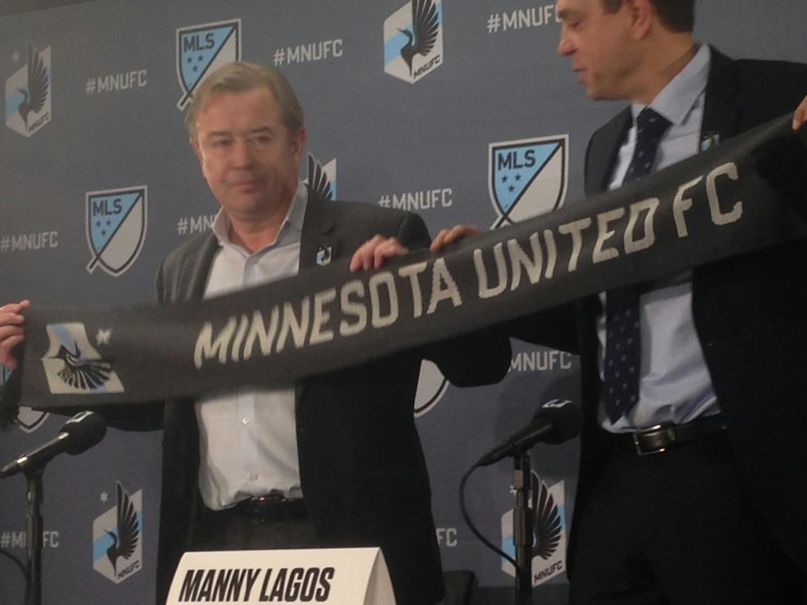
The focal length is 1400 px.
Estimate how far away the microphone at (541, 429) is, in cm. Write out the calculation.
Edges: (478, 461), (580, 429)
Physical size across the view ≈ 22.6 cm
Apparent size = √((580 − 478)² + (461 − 429)²) = 107 px
Depth = focal length × physical size ÷ apparent size = 1400 × 22.6 ÷ 107 = 295.7 cm
